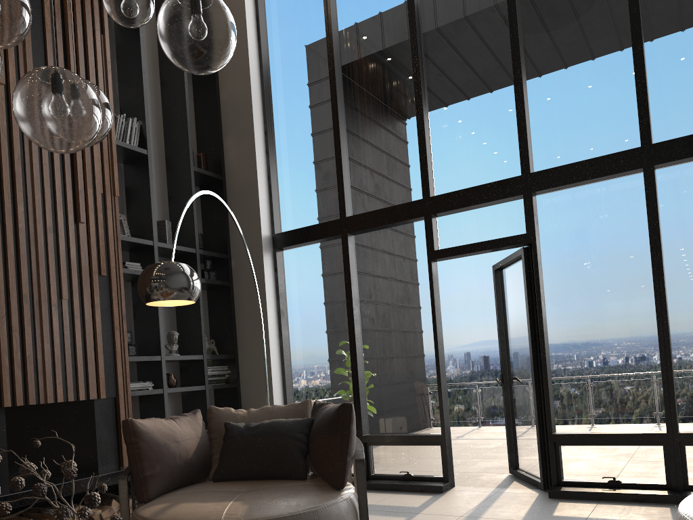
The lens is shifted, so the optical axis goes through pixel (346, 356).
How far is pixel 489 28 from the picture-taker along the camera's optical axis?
492 centimetres

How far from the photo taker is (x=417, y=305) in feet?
17.4

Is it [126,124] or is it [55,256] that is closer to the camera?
[55,256]

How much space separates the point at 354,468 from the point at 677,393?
240 cm

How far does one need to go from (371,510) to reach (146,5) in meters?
3.56

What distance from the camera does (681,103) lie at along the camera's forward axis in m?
4.20

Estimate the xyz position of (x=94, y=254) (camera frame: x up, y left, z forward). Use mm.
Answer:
(783, 1932, 4540)

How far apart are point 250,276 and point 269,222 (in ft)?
1.93

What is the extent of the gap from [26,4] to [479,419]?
876 centimetres

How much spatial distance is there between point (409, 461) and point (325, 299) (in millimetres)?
1758

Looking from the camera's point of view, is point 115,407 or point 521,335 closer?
point 115,407

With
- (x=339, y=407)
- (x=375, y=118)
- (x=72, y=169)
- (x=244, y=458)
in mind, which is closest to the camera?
(x=339, y=407)

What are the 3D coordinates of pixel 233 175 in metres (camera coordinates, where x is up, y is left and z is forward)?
(1.85, 1.16, 6.08)

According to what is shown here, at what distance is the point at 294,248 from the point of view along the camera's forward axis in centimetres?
601

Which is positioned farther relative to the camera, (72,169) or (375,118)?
(375,118)

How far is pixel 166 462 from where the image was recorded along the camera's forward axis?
11.8ft

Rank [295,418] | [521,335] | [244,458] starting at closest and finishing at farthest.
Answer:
[244,458]
[295,418]
[521,335]

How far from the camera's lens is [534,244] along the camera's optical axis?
4.65 m

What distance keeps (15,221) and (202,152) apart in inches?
103

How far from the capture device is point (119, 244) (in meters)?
4.76

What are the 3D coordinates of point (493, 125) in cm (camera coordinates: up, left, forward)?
(191, -122, 491)

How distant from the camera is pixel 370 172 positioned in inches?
218

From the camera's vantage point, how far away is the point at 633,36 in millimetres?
4258
